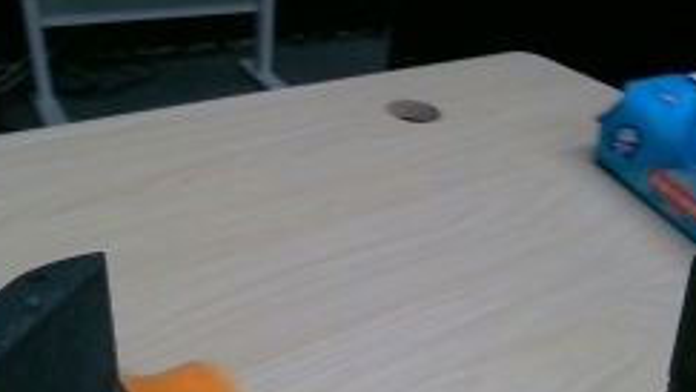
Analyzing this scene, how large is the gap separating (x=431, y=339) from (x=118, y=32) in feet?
7.320

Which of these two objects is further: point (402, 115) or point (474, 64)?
point (474, 64)

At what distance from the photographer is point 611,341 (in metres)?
0.336

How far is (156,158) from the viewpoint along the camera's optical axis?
448mm

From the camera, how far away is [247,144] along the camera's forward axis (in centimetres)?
48.2

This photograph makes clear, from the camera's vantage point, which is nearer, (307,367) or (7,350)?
(7,350)

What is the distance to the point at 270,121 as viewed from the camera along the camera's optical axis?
518mm

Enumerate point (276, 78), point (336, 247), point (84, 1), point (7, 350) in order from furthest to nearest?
point (276, 78) → point (84, 1) → point (336, 247) → point (7, 350)

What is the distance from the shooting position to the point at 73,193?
40.0 cm

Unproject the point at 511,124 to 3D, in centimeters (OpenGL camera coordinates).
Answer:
(14.6, 6.4, -56.5)

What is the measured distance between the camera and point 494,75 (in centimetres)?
66.3

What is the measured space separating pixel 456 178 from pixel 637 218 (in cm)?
13.1

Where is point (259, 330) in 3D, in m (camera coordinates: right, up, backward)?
(-0.045, -0.069, -0.314)

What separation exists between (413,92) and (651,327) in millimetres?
324

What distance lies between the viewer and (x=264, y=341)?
308mm

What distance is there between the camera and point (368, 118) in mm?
541

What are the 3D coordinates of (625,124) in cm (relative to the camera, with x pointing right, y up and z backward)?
(21.2, 5.4, -48.1)

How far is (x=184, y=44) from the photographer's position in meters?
2.439

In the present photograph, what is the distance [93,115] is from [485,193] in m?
1.799

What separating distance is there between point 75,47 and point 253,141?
78.09 inches

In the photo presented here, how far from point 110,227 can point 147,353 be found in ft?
0.355

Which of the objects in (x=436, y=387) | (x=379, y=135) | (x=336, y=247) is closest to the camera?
(x=436, y=387)

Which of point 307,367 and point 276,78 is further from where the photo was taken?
point 276,78
